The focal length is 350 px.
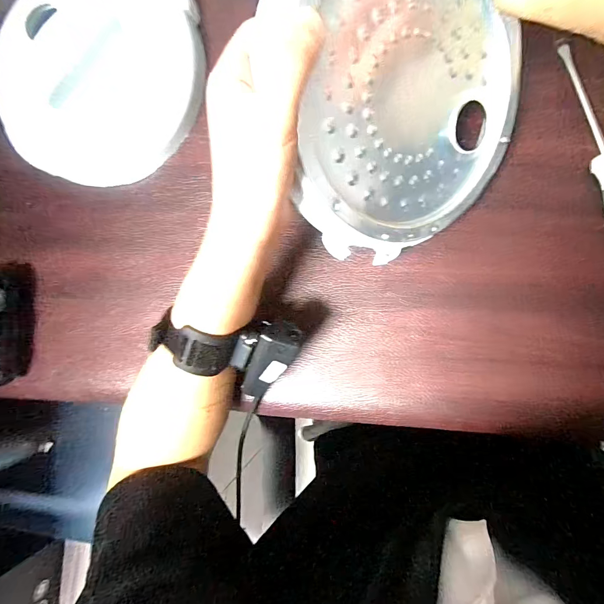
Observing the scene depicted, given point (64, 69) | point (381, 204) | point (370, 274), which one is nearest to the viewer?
point (381, 204)

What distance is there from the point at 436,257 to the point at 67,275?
1.173 feet

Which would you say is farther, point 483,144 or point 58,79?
point 58,79

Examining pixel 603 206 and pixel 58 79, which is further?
pixel 58 79

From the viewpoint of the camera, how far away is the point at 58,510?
0.496 metres

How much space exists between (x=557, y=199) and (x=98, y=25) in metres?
0.442

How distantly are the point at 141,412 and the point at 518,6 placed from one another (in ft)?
1.147

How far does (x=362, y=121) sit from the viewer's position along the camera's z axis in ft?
0.740

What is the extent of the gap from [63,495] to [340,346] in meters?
0.464

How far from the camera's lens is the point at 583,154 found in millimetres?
271

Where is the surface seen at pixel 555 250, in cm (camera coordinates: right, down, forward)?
(21.6, -4.4, 28.2)

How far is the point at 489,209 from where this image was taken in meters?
0.293

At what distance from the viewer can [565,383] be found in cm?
27.9

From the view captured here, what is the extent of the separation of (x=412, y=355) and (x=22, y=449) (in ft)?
1.663

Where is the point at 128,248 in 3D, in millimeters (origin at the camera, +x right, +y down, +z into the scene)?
(-168, -52, 363)

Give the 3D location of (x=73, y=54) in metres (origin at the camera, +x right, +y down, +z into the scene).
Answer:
(-0.210, -0.230, 0.354)

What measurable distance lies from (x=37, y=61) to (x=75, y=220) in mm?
142

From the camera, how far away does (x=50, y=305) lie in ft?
1.238

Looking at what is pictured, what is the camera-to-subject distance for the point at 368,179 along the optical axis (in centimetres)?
24.2

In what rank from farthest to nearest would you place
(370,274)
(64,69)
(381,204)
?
(64,69) > (370,274) > (381,204)

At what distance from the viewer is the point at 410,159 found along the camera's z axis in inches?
9.79

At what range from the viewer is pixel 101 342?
14.36 inches

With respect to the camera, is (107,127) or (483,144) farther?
(107,127)
